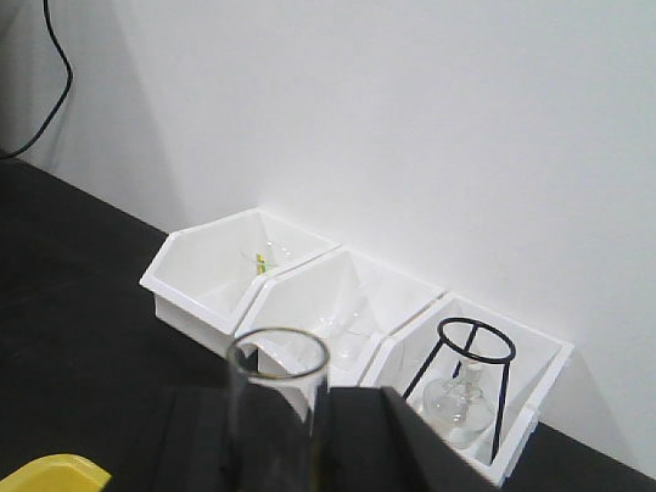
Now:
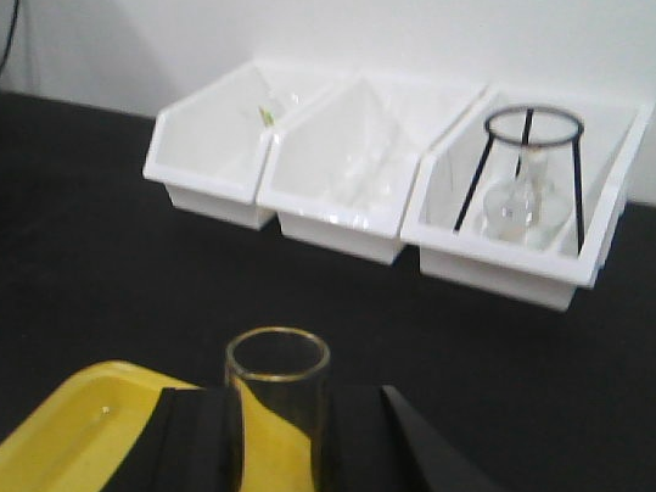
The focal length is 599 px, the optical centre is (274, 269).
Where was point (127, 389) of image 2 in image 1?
[80, 483]
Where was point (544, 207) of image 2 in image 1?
[471, 410]
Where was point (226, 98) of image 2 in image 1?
[228, 235]
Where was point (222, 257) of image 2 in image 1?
[189, 376]
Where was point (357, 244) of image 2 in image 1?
hidden
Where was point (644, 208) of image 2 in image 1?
[553, 429]
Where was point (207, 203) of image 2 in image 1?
[187, 323]
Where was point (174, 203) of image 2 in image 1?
[156, 314]
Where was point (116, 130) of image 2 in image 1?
[117, 228]
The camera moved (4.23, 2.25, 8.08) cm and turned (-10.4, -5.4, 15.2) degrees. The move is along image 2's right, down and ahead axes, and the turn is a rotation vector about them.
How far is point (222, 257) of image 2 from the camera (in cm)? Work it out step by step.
Same point in image 1: (189, 376)
Lens distortion: small
Corrected for the turn = (189, 376) rotated by (10.4, 5.4, -15.2) degrees = (263, 278)
Disparity in x = 263 - 222 = 41 px
Pixels from centre = 263 - 274 = -11 px
Depth = (focal length · move right - pixels from centre · move ahead) / disparity = (599 · 4.23 - (-11) · 8.08) / 41 = (2533.77 - (-88.88)) / 41 = 2622.65 / 41 = 64.0 cm
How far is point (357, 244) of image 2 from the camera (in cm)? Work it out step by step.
Same point in image 1: hidden, so can't triangulate
Depth ≈ 60.1 cm
